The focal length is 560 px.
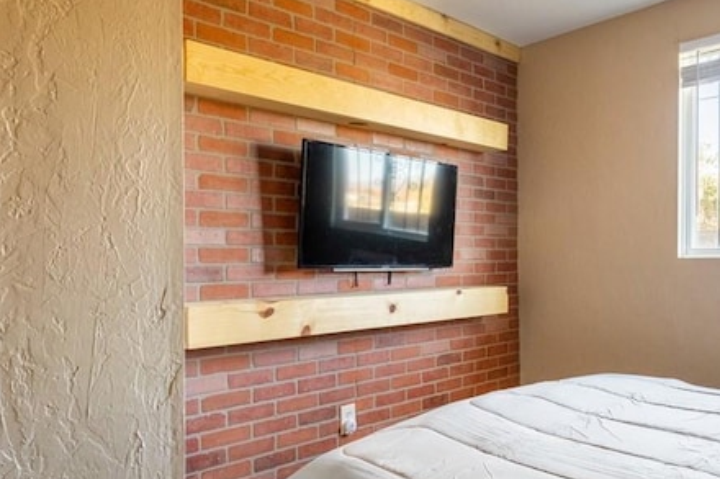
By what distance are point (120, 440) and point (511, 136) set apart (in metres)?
2.81

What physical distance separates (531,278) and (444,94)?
4.00ft

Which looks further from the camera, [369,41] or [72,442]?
[369,41]

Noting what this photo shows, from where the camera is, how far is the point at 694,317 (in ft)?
8.50

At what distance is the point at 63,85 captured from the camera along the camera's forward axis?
3.96 ft

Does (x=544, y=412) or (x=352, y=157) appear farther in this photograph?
(x=352, y=157)

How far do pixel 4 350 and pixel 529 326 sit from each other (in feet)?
9.25

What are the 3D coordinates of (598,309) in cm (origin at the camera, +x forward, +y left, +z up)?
(298, -132, -39)

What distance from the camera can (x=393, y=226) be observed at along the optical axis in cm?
264

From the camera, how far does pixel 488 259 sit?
3.27m

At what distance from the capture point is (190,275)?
2136mm

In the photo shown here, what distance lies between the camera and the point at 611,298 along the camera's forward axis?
2.93 m

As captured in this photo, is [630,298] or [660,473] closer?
[660,473]

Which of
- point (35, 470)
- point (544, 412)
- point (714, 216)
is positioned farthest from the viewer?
point (714, 216)

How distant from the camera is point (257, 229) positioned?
2326 millimetres

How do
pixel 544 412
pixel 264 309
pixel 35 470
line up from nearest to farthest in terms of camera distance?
pixel 35 470
pixel 544 412
pixel 264 309

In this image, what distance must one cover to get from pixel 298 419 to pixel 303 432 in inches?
2.6

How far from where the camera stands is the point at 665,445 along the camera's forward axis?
4.41ft

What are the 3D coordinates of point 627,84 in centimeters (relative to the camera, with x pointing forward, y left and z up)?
(289, -142, 83)

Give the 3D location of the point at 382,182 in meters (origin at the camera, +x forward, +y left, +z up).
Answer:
(2.59, -0.11, 0.26)

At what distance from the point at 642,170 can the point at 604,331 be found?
0.88 m

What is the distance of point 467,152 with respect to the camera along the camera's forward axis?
3.17 m

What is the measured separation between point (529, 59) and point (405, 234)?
1505mm
